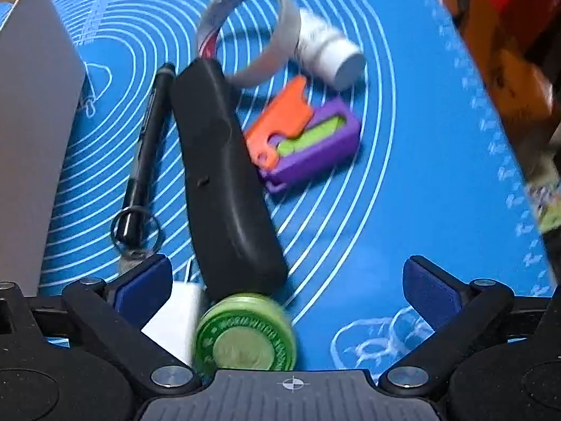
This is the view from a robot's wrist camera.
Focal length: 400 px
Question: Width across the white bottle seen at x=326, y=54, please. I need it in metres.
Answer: My estimate is 0.050 metres.

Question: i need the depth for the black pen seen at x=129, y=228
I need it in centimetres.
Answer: The camera is 22.3 centimetres from the black pen seen at x=129, y=228.

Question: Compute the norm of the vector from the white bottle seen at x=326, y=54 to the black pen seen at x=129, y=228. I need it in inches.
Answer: Somewhere around 6.5 inches.

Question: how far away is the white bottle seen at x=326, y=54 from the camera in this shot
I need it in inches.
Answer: Maybe 10.1 inches.

